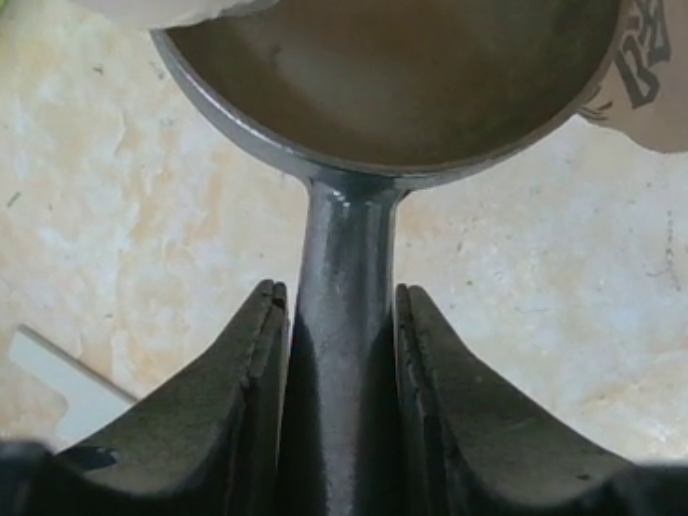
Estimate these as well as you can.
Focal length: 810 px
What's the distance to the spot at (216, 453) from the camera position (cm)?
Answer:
7.8
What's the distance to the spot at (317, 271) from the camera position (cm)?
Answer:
12.4
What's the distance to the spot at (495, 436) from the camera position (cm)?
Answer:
8.4
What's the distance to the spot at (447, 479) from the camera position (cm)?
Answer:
8.6
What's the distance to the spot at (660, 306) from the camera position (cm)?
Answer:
31.9
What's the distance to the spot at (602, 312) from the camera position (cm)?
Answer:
33.1
